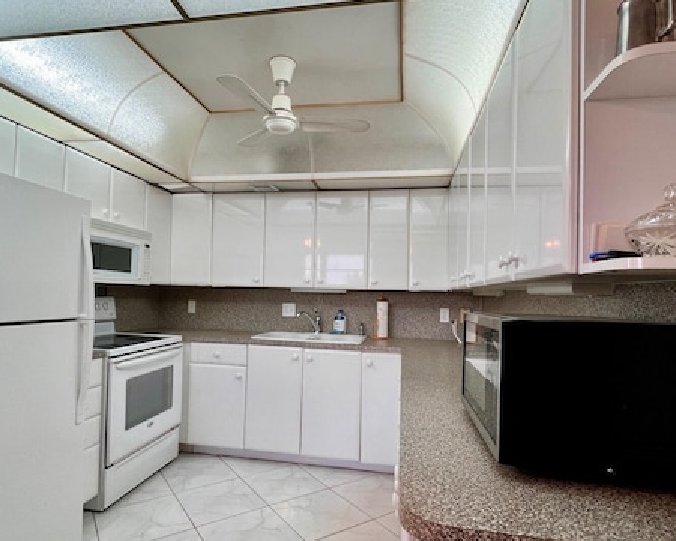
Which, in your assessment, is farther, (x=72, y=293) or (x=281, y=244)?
(x=281, y=244)

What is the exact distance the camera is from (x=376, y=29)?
1.82 m

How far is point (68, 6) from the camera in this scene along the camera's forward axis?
1.44 meters

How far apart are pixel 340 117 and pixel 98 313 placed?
210 cm

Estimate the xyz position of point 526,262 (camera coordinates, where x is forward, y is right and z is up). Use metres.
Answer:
(1.03, 0.51, 0.02)

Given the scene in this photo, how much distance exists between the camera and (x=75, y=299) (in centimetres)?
177

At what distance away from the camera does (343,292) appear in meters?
3.27

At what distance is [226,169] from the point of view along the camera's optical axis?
9.47 feet

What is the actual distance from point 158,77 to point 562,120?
2245mm

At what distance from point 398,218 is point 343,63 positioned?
1.17 meters

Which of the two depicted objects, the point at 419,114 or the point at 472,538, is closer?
the point at 472,538

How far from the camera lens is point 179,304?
3.56m

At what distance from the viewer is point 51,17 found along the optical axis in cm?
149

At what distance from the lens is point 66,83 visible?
2.00 metres

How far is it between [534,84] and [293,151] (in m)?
2.02

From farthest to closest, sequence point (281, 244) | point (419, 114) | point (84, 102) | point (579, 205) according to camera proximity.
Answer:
point (281, 244) > point (419, 114) > point (84, 102) > point (579, 205)

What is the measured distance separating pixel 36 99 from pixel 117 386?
1.50 meters

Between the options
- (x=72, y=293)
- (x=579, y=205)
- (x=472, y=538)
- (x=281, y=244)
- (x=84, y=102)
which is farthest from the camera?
(x=281, y=244)

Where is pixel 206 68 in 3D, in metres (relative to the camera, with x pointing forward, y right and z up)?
(2.23, -0.71, 1.11)

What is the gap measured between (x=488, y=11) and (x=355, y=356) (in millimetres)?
2022

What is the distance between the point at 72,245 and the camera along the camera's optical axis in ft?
5.76

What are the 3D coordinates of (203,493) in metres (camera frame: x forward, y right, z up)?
(2.35, -0.80, -1.35)

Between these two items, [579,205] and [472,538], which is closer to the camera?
[472,538]
